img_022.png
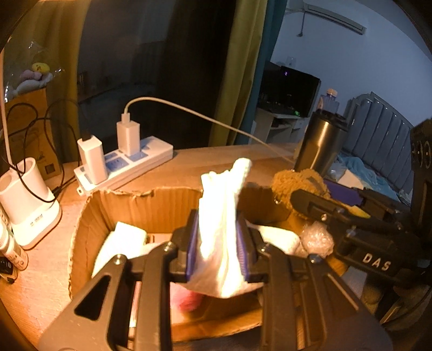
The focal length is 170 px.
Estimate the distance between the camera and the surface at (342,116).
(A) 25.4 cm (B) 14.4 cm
A
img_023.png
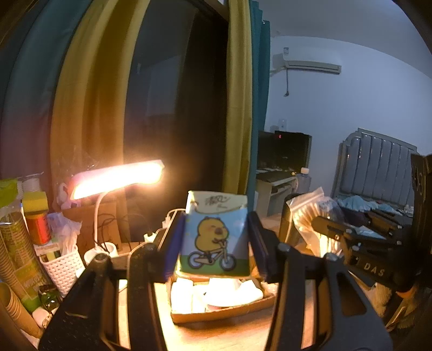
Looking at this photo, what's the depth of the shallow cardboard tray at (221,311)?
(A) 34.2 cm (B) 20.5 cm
B
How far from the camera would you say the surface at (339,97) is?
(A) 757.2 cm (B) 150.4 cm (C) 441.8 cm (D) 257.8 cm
B
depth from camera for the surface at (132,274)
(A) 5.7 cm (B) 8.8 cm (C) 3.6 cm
A
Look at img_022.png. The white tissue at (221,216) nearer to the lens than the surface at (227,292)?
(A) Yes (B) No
B
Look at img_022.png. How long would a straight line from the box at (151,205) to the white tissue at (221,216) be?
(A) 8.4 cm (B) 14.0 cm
A
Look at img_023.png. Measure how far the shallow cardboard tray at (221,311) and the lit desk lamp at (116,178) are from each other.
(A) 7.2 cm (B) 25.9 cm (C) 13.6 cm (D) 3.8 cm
B
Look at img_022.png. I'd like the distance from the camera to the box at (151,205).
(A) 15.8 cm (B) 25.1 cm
A
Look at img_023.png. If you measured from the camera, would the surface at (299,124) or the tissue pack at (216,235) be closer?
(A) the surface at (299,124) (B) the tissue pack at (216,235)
B
